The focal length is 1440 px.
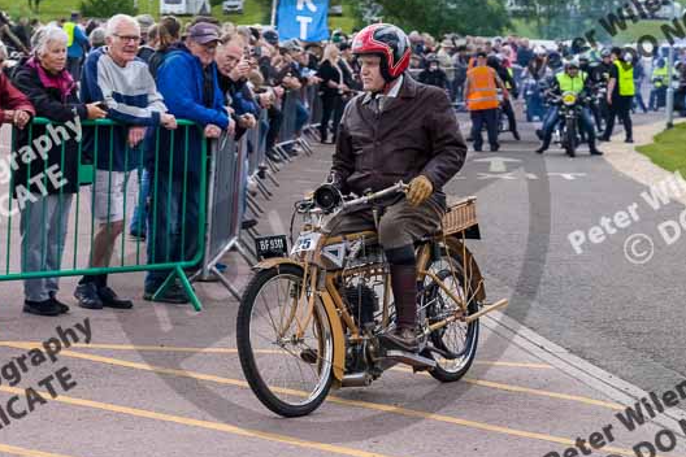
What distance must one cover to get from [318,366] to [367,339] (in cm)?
32

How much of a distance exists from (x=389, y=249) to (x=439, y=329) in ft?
2.68

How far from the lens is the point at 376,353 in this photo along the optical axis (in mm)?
7374

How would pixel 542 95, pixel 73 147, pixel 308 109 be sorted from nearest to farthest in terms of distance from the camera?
pixel 73 147
pixel 308 109
pixel 542 95

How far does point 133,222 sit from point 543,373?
574 cm

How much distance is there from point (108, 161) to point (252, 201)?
6207 millimetres

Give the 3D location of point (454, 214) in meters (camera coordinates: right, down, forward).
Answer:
(0.60, -0.07, 7.79)

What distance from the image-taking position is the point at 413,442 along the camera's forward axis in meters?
6.58

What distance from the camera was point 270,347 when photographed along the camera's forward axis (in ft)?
23.0

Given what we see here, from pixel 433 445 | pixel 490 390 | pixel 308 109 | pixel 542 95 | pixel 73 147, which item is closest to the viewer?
pixel 433 445

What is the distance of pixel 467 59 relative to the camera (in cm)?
4046

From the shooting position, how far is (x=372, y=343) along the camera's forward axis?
735 cm

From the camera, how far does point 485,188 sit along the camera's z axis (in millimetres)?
19573

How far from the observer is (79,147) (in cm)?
958

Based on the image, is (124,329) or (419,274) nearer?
(419,274)

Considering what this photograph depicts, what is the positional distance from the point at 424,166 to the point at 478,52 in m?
20.4

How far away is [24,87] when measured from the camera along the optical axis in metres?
9.39

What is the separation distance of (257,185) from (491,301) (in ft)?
24.8

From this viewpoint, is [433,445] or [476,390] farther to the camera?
[476,390]

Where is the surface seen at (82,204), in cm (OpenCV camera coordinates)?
(-259, -24, 1428)

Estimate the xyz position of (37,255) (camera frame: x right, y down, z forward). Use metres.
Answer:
(-1.99, 0.17, 9.38)

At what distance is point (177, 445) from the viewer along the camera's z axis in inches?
250

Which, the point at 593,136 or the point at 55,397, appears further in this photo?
the point at 593,136
